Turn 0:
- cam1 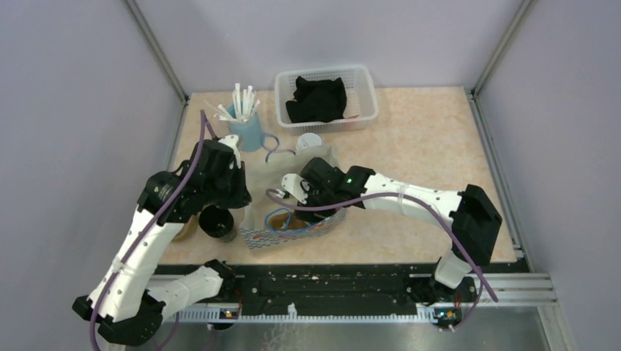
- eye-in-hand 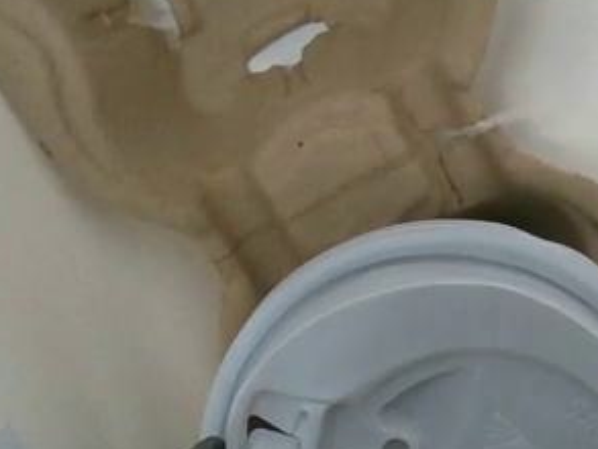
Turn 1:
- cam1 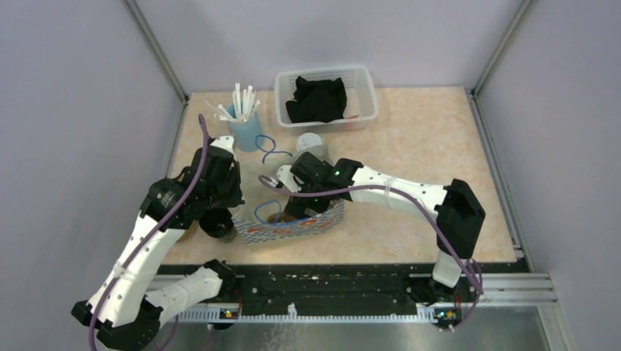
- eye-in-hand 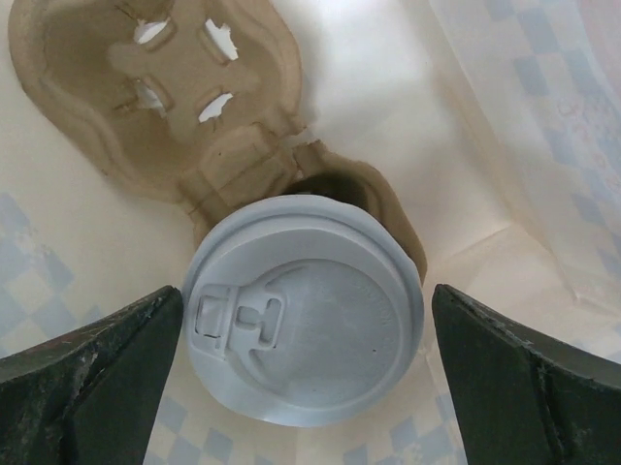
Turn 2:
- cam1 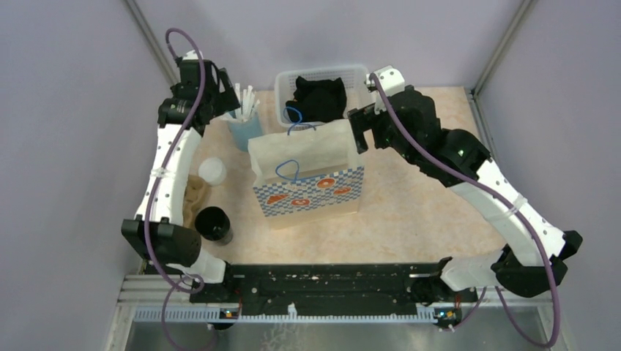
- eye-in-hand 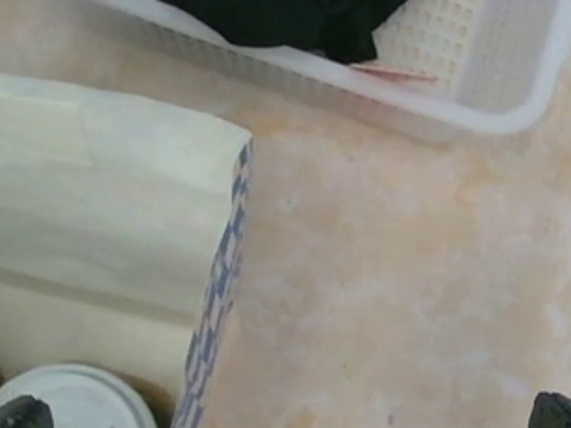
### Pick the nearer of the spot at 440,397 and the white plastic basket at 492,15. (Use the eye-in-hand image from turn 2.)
Depth-wise, of the spot at 440,397 and the white plastic basket at 492,15, the nearer is the spot at 440,397.

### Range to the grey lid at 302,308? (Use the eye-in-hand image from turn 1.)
The distance from the camera to the grey lid at 302,308 comes out to 5.5 in.

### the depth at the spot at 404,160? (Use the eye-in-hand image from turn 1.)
The spot at 404,160 sits 9.4 in from the camera.

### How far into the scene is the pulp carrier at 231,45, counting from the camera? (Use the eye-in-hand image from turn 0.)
The distance from the camera to the pulp carrier at 231,45 comes out to 9.2 in.

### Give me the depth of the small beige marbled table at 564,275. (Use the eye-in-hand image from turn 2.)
Relative to the camera, the small beige marbled table at 564,275 sits at a depth of 21.6 in.

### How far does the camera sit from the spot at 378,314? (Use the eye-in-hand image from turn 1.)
From where the picture was taken, the spot at 378,314 is about 5.5 in away.

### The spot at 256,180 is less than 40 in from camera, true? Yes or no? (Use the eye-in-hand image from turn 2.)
yes

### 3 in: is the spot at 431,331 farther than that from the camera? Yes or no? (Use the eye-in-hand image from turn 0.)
yes

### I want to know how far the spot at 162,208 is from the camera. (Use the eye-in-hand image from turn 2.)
The spot at 162,208 has a depth from the camera of 12.9 in.

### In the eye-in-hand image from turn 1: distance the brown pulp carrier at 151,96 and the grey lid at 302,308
distance from the brown pulp carrier at 151,96 to the grey lid at 302,308 is roughly 5.8 in

